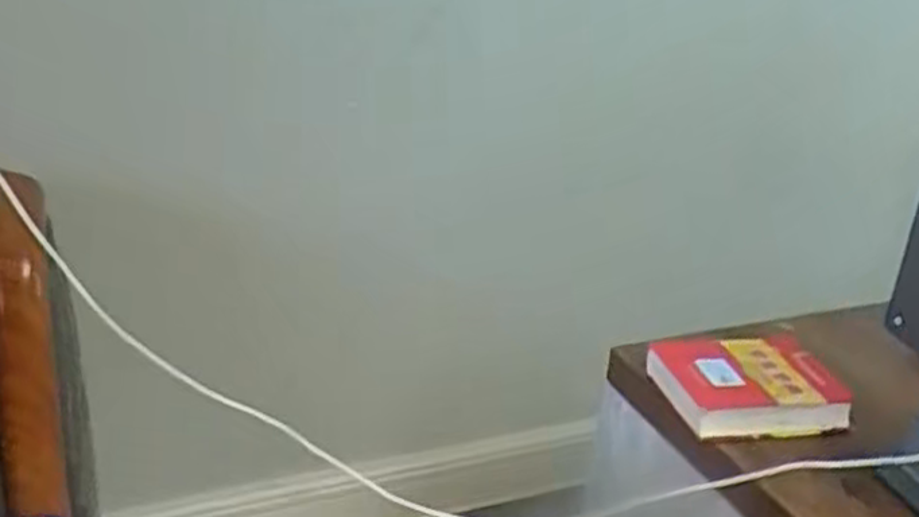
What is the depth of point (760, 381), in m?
0.802
